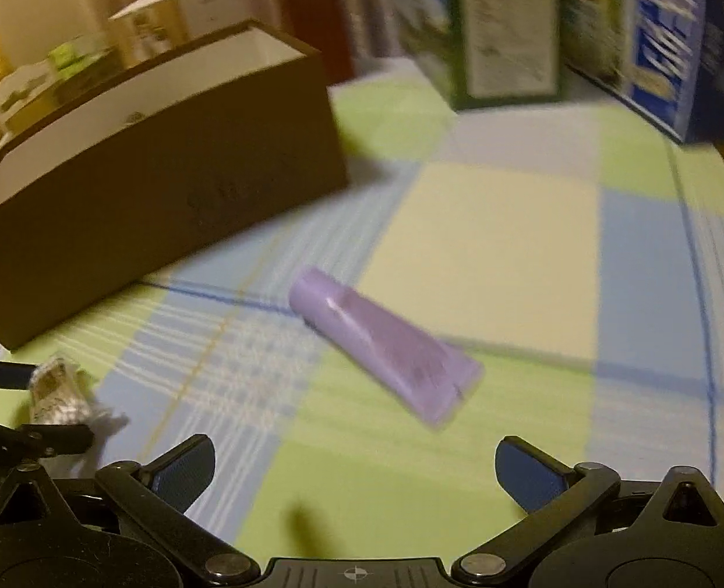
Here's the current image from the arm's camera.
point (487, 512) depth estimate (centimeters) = 17.0
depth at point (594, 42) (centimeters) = 40.5
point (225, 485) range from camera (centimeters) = 19.8
